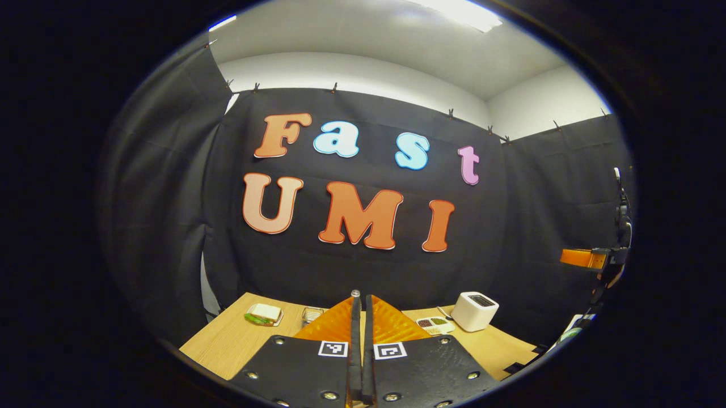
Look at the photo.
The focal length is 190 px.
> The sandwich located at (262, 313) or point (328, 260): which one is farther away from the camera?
Point (328, 260), by depth.
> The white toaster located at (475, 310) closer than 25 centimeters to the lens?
no
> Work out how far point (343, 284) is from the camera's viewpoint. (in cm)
It's roughly 82.8 centimeters from the lens.
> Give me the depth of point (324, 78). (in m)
1.449 meters from the camera.
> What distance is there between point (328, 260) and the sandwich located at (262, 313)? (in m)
roughly 0.425 meters
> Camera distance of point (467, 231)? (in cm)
Around 89.2 centimeters.
